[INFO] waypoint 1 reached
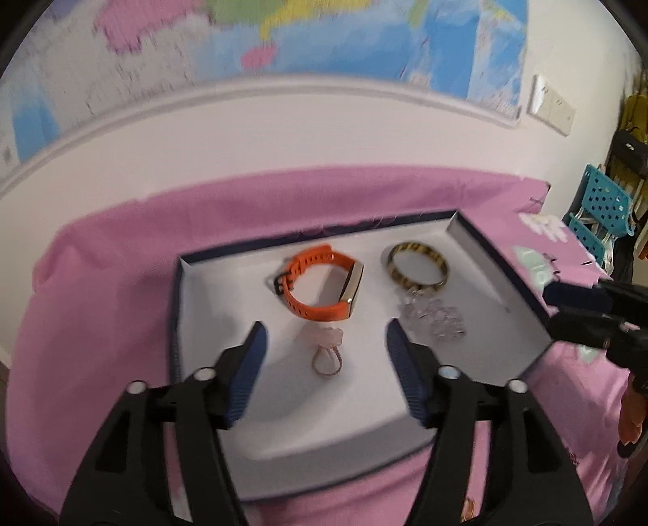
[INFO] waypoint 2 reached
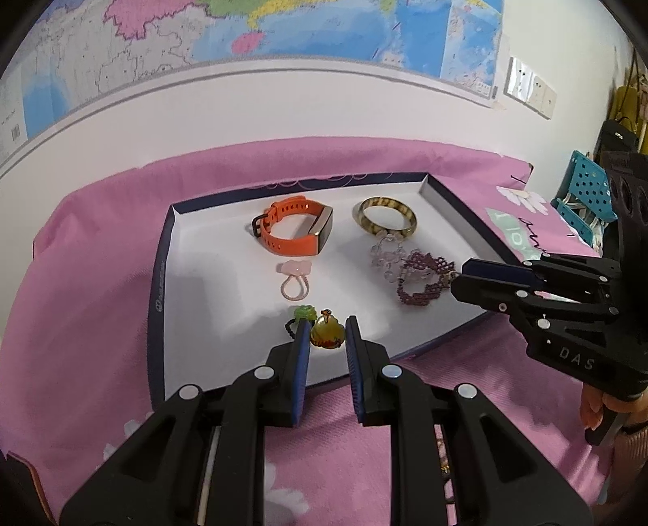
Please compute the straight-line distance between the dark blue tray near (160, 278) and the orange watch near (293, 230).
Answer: ~123 mm
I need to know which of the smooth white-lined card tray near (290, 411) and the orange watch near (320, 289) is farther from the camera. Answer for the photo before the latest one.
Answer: the orange watch
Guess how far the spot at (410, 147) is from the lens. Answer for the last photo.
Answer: ~339 mm
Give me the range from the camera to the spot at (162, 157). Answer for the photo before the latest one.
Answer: ~213 mm
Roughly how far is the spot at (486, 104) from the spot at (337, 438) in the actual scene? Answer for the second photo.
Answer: ~531 mm
